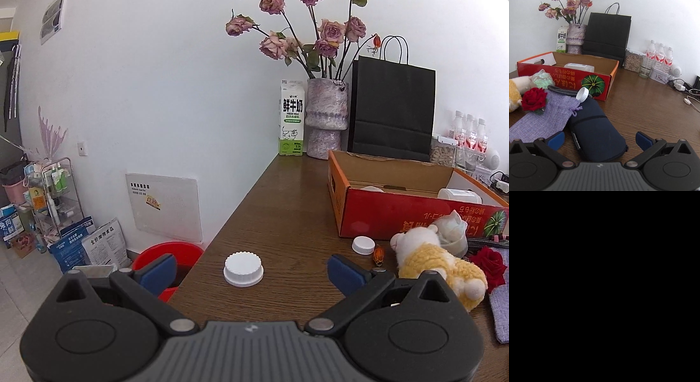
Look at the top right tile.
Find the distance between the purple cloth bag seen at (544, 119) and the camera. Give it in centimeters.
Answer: 18 cm.
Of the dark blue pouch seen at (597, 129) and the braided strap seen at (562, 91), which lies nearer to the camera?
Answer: The dark blue pouch.
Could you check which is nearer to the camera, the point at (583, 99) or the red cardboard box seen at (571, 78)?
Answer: The point at (583, 99).
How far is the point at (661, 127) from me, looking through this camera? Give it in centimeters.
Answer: 23 cm.
